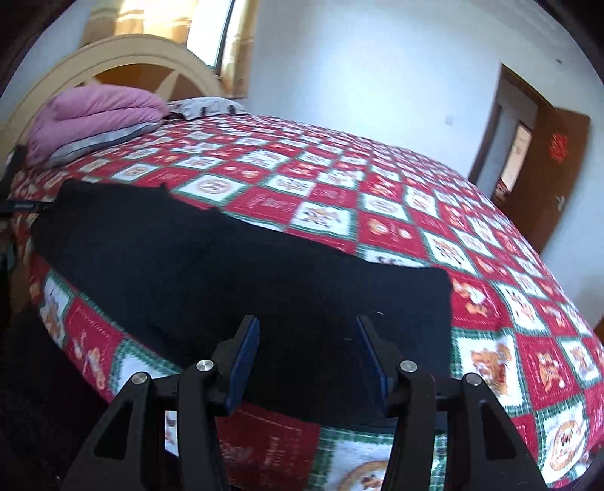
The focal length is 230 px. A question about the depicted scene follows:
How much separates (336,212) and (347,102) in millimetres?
2193

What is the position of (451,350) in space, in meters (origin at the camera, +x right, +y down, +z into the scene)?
(0.125, 0.077, 0.157)

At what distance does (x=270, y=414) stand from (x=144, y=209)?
25.1 cm

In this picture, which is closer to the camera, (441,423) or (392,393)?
(392,393)

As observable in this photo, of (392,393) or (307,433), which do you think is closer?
(392,393)

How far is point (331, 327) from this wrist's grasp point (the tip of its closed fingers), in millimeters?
44

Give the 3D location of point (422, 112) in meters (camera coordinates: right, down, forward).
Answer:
(1.181, -1.469, 1.747)

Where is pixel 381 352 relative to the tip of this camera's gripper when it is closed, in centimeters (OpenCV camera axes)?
(3.0, 0.1, -4.4)

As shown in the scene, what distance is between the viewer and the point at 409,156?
1104mm

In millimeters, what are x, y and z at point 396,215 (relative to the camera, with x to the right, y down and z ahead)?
(151, -72, 354)

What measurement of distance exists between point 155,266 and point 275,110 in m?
2.48

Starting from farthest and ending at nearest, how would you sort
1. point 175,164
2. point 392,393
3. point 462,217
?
1. point 462,217
2. point 175,164
3. point 392,393

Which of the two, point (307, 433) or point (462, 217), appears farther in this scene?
point (462, 217)

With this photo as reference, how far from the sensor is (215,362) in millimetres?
77

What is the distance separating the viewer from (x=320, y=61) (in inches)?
65.62

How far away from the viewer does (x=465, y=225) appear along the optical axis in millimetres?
438

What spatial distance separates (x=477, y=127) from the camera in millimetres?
1618

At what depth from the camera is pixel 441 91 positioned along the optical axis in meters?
1.54

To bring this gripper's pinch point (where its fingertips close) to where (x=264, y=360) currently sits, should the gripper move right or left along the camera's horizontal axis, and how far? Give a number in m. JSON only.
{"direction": "left", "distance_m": 0.028}

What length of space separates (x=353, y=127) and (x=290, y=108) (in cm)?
68.1

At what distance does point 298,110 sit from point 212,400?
253.0 centimetres

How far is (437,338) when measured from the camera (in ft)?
0.53

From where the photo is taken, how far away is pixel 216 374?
7.3 centimetres

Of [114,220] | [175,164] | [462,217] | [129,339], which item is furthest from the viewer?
[462,217]

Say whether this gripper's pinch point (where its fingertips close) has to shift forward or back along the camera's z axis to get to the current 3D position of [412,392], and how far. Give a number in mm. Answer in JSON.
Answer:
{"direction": "back", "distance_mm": 68}

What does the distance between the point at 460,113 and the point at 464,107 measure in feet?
0.30

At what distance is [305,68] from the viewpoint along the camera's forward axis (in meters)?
1.73
